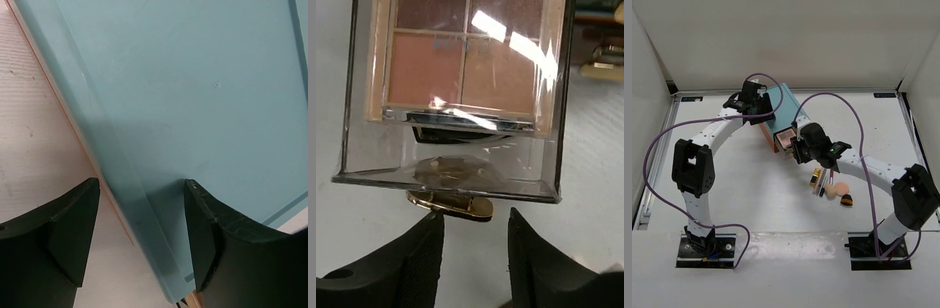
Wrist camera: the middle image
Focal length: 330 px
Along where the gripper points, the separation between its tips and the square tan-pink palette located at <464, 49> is 2.2 centimeters.
